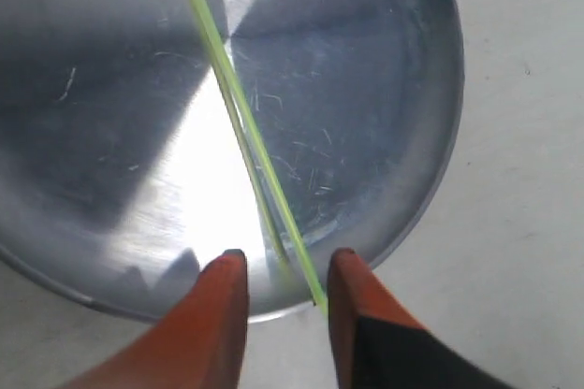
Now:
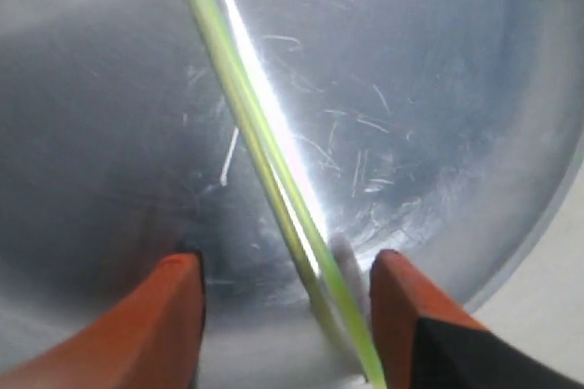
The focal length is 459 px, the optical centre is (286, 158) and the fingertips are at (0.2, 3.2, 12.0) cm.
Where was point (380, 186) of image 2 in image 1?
[324, 191]
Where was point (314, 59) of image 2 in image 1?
[289, 110]
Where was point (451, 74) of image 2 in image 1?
[369, 124]
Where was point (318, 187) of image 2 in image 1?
[286, 190]
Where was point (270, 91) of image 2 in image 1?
[261, 129]
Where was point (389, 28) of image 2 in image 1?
[334, 94]
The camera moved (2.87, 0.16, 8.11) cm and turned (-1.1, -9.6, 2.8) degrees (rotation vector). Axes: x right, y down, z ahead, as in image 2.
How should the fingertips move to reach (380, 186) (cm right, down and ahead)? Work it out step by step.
Match in image 1: (324, 191)
Lens distortion: small
Corrected for the turn = (324, 191) rotated by (1.1, 9.6, -2.8) degrees = (405, 179)
Disparity in x = 405 - 380 = 25 px
Pixels from centre = 405 - 286 = 119 px
Depth = (focal length * move right - pixels from centre * move ahead) / disparity = (459 * 2.87 - 119 * 8.11) / 25 = (1317.33 - 965.09) / 25 = 352.24 / 25 = 14.1 cm
Right of the camera = (x - centre x) * depth / focal length = (380 - 286) * 14.1 / 459 = 2.9 cm
Down from the camera = (y - centre y) * depth / focal length = (186 - 158) * 14.1 / 459 = 0.9 cm
Offset = (right, down, depth) - fingertips = (2.9, 0.9, 14.1) - (0.2, 3.2, 12.0) = (2.7, -2.3, 2.1) cm
Between the fingers? no
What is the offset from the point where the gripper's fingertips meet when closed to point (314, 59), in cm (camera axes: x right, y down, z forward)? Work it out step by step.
Match in image 1: (289, 110)
Lens distortion: small
Corrected for the turn = (289, 110) rotated by (1.1, 9.6, -2.8) degrees = (364, 98)
Disparity in x = 364 - 314 = 50 px
Pixels from centre = 364 - 286 = 78 px
Depth = (focal length * move right - pixels from centre * move ahead) / disparity = (459 * 2.87 - 78 * 8.11) / 50 = (1317.33 - 632.58) / 50 = 684.75 / 50 = 13.7 cm
Right of the camera = (x - centre x) * depth / focal length = (314 - 286) * 13.7 / 459 = 0.8 cm
Down from the camera = (y - centre y) * depth / focal length = (59 - 158) * 13.7 / 459 = -3.0 cm
Offset = (right, down, depth) - fingertips = (0.8, -3.0, 13.7) - (0.2, 3.2, 12.0) = (0.6, -6.2, 1.7) cm
Between the fingers? no
